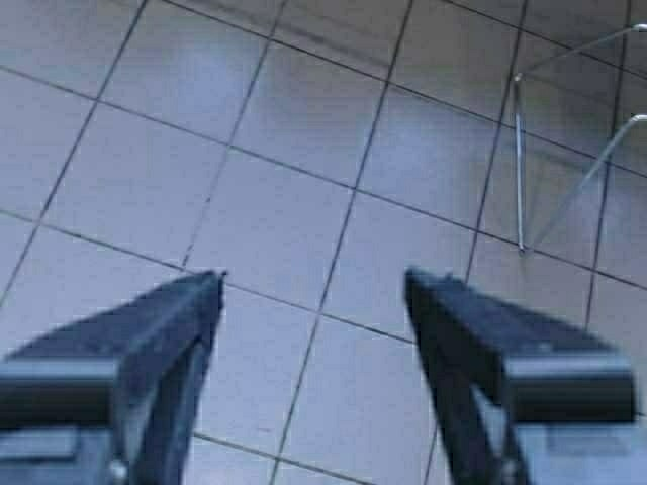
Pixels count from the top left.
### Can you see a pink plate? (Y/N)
N

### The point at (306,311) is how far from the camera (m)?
1.34 metres

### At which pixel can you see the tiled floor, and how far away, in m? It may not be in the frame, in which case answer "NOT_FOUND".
(302,182), 1.41 metres

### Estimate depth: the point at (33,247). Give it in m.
1.29 metres

